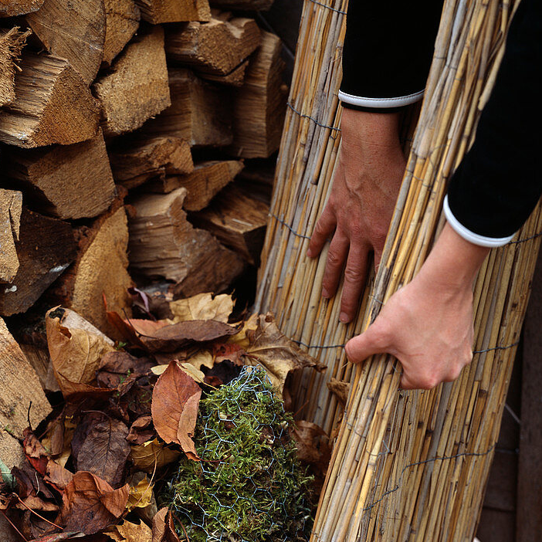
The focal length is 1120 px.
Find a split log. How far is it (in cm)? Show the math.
Position in the image: (99, 270)
Edges: (87, 320), (118, 201)
Size in pixels = √((118 - 87)² + (320 - 201)²) = 123 px
True size ≈ 11.1 cm
Distance from the camera = focal length × true size / size in pixels = 1120 × 11.1 / 123 = 101.1 cm
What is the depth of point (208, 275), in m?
1.101
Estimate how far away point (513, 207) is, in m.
0.774
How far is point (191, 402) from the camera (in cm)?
93.6
